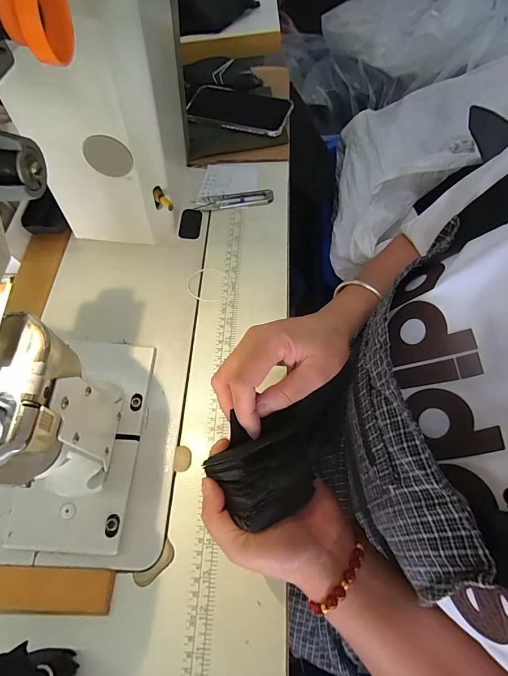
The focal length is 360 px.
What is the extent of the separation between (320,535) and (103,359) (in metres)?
0.28

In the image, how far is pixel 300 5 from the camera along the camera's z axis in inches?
37.36

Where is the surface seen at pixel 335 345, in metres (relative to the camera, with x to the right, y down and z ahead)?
(0.064, 0.005, 0.281)

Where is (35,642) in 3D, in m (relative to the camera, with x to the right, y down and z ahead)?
(-0.182, 0.253, 0.308)

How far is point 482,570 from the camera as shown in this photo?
17.3 centimetres

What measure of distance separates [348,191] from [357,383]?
1.412ft

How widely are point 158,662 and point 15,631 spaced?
126 millimetres

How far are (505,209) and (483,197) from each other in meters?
0.03

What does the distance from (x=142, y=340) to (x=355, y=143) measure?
0.51m

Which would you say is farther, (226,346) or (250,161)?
(250,161)

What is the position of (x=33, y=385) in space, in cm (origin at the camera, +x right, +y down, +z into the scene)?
(-13.2, 2.8, 21.5)

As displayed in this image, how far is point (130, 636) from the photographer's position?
0.31m

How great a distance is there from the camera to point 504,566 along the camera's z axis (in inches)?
6.58

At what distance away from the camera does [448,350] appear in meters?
0.23

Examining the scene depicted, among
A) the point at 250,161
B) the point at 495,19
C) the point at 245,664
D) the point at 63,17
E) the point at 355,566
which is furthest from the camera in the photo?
the point at 495,19

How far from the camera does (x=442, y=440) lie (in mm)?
215

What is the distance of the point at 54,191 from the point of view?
40.6 cm

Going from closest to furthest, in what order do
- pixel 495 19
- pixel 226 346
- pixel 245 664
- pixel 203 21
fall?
pixel 245 664 < pixel 226 346 < pixel 203 21 < pixel 495 19

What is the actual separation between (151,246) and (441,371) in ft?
1.25

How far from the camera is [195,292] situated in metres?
0.45

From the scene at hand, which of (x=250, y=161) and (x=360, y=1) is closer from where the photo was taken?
(x=250, y=161)

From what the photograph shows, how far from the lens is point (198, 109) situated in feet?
1.85

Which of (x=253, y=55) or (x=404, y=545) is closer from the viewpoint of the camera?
(x=404, y=545)
